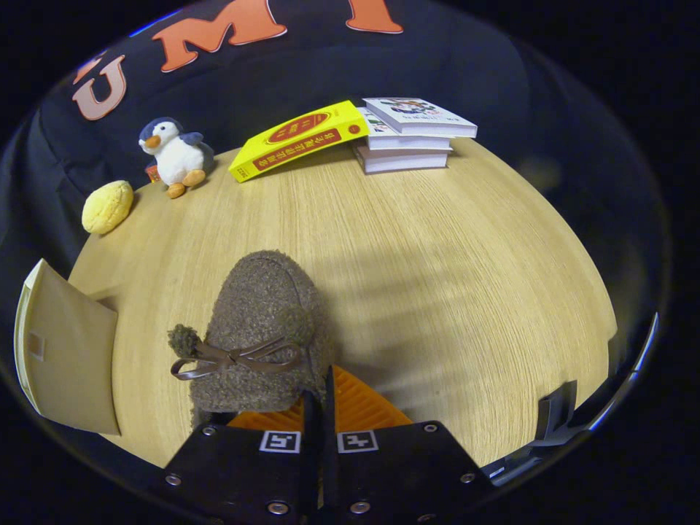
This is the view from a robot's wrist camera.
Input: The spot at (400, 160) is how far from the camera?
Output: Roughly 35.2 cm
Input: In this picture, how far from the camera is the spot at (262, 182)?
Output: Roughly 38.4 cm
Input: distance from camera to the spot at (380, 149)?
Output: Roughly 34.1 cm
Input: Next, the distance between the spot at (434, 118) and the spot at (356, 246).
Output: Roughly 29.7 cm
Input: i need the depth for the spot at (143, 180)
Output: Roughly 58.1 cm
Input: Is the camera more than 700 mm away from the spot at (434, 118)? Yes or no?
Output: No
